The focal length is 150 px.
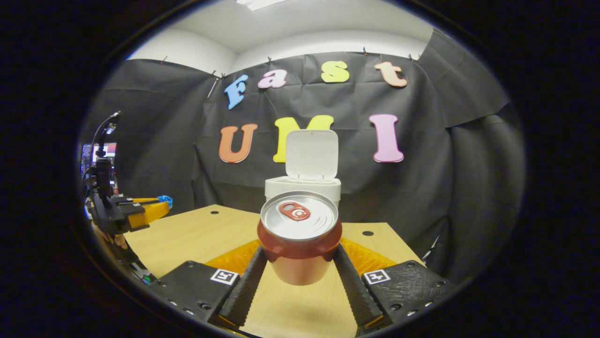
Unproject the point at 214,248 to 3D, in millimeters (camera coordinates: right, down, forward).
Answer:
(-320, 310, 419)

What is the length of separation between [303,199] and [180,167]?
47.07 inches

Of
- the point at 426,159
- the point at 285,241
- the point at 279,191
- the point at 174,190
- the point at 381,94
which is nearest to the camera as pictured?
the point at 285,241

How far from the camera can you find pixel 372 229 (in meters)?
0.64

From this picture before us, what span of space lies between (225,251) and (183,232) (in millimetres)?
280

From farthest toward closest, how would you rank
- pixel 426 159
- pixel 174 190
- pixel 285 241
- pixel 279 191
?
pixel 174 190 → pixel 426 159 → pixel 279 191 → pixel 285 241

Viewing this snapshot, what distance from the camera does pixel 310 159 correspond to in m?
0.53

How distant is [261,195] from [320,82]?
908mm

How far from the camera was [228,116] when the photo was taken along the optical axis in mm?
969

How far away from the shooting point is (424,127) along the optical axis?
0.59 m

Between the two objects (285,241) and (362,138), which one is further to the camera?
(362,138)

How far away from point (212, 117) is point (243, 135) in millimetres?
393

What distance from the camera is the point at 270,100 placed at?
0.89 metres

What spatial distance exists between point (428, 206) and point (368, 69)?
3.434 ft

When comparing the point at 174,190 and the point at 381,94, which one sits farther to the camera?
the point at 174,190

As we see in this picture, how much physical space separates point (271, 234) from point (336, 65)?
45.76 inches

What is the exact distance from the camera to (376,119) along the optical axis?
0.69 meters

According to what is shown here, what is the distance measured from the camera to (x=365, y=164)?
0.71 meters

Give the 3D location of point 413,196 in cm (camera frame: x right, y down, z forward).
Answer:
(60.6, 13.5, 63.7)

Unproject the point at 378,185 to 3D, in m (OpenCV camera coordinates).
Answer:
(0.392, 0.065, 0.698)

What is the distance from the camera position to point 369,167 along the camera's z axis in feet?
2.32

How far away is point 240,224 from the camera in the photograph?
0.68 meters

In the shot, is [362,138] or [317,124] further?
[317,124]
